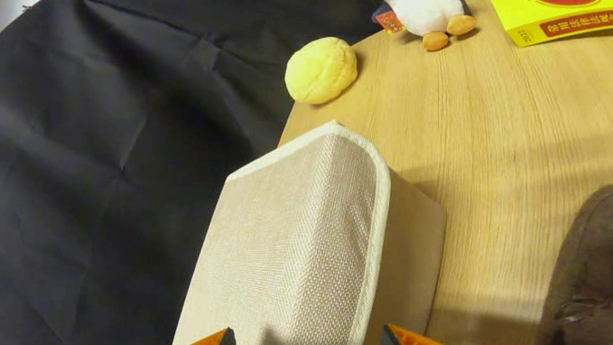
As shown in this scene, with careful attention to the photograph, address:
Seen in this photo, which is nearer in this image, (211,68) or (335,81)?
(335,81)

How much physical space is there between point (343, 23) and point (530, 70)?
694 millimetres

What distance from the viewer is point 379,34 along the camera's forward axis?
0.630 m

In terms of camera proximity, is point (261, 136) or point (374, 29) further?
point (261, 136)

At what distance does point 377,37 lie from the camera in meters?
0.628

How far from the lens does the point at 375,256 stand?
0.174m

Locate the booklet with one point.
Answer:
(565, 6)

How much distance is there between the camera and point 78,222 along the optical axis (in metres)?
0.692

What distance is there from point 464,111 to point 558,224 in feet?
0.676

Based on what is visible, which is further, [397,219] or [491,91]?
[491,91]

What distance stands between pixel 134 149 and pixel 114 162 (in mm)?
84

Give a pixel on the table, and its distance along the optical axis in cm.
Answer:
(529, 137), 25.0 cm

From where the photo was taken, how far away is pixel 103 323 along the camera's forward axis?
2.105 ft

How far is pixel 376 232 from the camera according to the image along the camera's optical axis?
0.599 ft

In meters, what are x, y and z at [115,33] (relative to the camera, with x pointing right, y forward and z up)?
(-0.719, 0.845, 0.650)

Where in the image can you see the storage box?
(294, 273)

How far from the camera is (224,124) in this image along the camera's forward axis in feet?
3.484

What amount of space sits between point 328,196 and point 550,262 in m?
0.207

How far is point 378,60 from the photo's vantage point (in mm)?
567

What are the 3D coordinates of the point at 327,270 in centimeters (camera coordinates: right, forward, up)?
(1.2, 15.5, -6.2)
